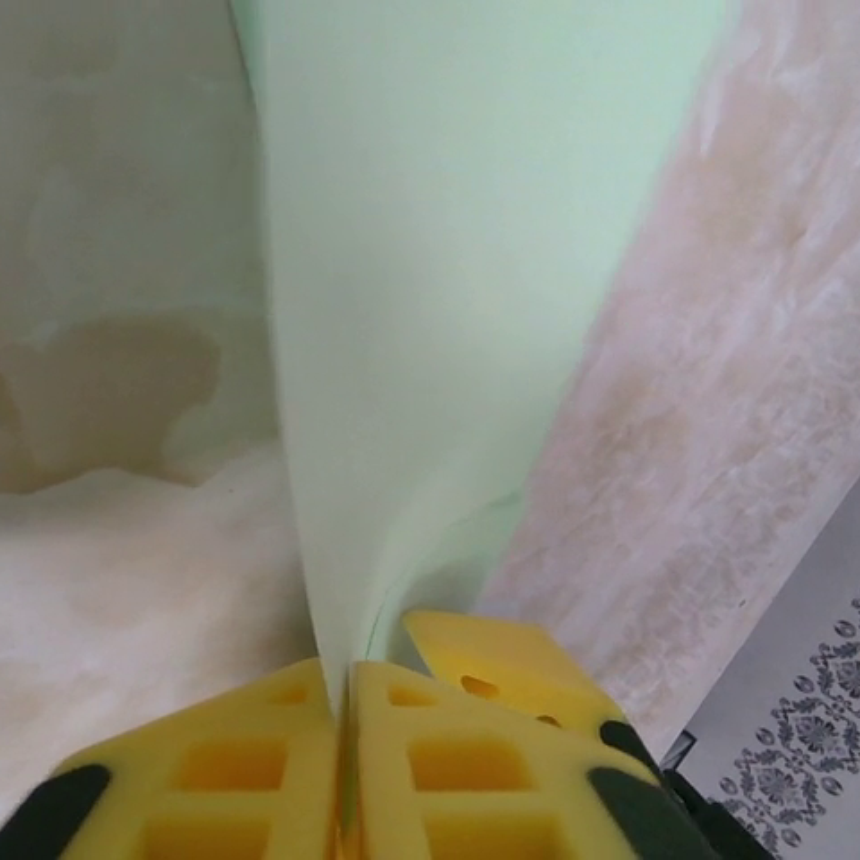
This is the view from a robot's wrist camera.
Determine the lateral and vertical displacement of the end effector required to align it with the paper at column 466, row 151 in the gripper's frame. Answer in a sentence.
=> The alignment correction needed for the paper at column 466, row 151 in gripper coordinates is 1.9cm right and 6.3cm up.
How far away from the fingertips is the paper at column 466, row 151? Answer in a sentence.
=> The distance separating the paper from the fingertips is 8.5cm.
